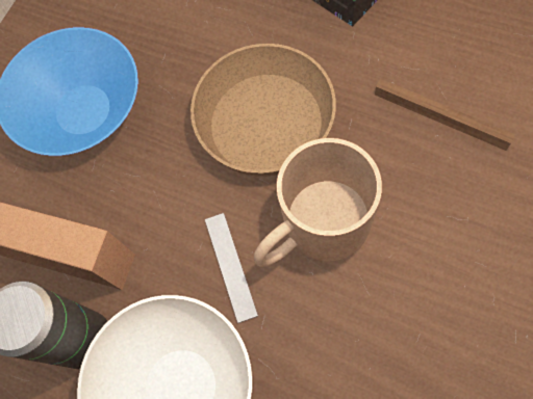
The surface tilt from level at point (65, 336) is 90 deg.
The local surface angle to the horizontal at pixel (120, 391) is 48 deg.
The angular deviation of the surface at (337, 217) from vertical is 90 deg.
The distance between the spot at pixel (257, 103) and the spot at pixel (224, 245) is 15.4 centimeters.
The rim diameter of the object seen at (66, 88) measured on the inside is 13.9 centimeters.
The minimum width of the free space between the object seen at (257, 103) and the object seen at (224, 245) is 4.2 centimeters.
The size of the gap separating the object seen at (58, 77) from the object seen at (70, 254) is 6.1 centimeters.
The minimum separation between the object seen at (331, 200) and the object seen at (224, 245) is 3.1 centimeters.
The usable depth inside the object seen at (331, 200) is 8.3 centimeters.
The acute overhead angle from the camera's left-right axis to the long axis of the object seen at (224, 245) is 71 deg.
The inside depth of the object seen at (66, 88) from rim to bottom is 4.2 centimeters.
